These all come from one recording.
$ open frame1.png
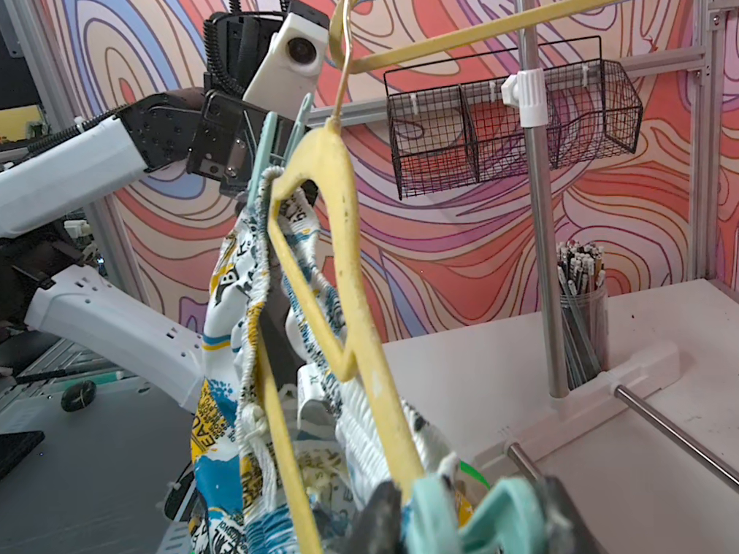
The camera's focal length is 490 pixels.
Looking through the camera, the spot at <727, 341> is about 641 millimeters away.
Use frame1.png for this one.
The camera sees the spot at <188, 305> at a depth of 951 millimeters.
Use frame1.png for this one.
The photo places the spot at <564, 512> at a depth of 81 millimeters.
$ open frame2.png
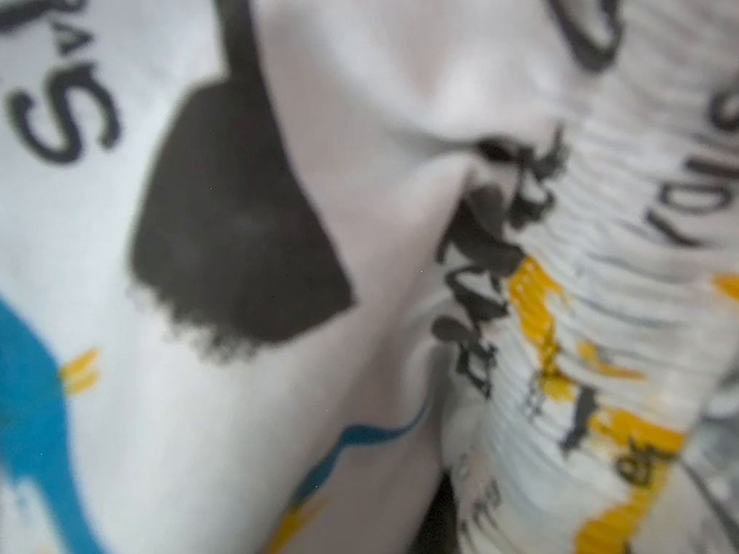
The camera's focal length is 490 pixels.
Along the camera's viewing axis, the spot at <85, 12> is 51 millimeters out.
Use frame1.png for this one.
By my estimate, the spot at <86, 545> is 654 millimeters from the camera.
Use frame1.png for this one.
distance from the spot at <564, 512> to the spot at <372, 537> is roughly 31 millimeters
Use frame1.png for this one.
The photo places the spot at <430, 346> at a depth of 830 millimeters.
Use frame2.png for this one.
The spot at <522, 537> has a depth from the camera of 75 millimeters.
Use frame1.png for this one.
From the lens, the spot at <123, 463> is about 771 millimeters away.
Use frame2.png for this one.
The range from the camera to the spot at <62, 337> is 60 millimeters.
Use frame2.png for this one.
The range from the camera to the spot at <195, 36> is 51 millimeters.
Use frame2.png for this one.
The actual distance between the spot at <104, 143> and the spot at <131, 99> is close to 5 millimeters.
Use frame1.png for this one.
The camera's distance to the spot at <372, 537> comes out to 81 millimeters.
